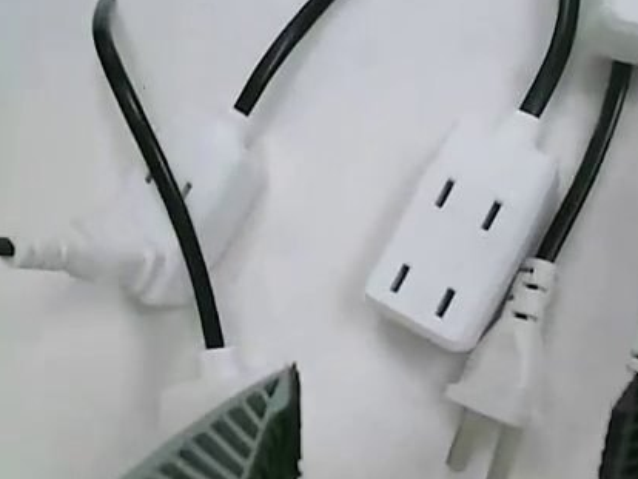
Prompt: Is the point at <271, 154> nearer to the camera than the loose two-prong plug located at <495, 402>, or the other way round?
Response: the loose two-prong plug located at <495, 402>

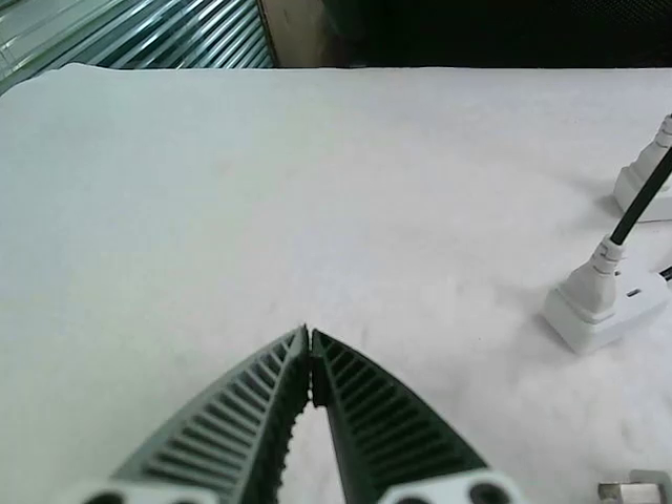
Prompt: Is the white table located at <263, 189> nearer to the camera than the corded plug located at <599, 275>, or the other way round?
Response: the corded plug

